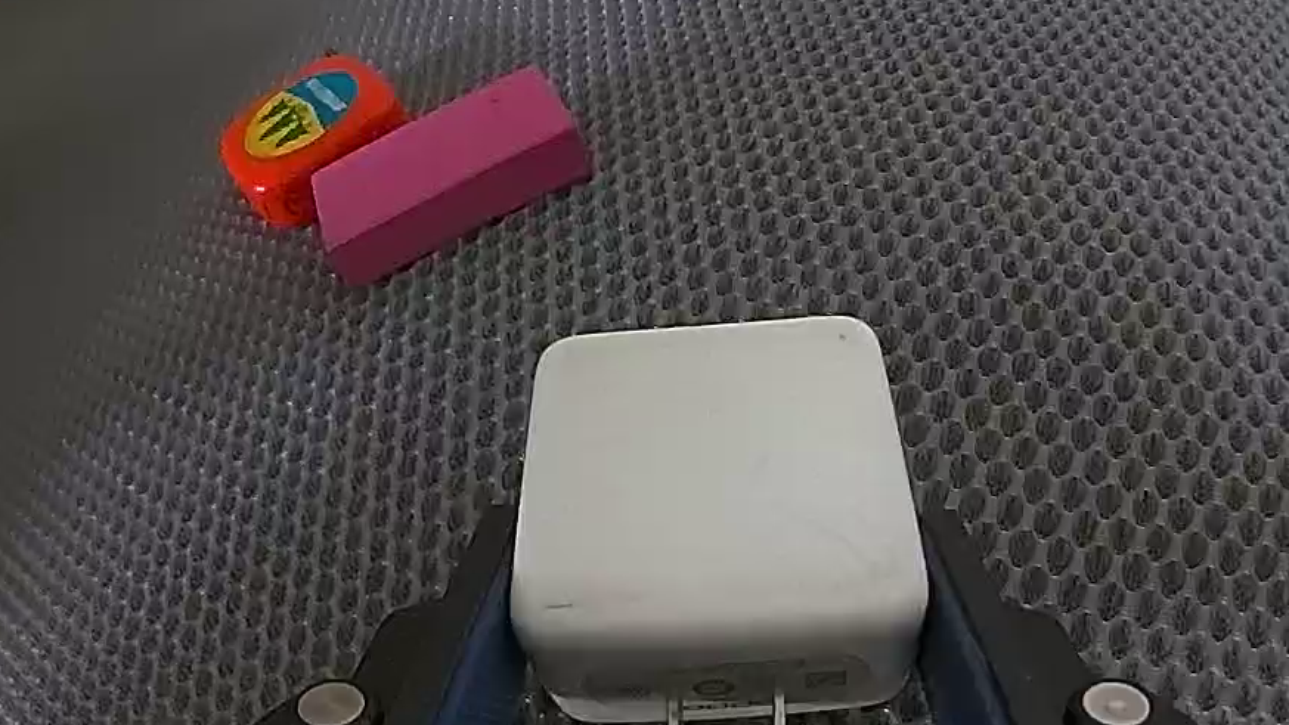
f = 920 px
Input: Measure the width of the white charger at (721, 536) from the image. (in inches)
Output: Close to 1.8 inches.
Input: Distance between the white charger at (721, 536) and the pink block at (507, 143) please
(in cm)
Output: Roughly 11.6 centimeters in a straight line.
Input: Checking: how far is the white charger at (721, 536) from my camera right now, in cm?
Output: 10.0 centimeters, roughly.
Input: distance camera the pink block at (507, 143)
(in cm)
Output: 18.9 centimeters or so.
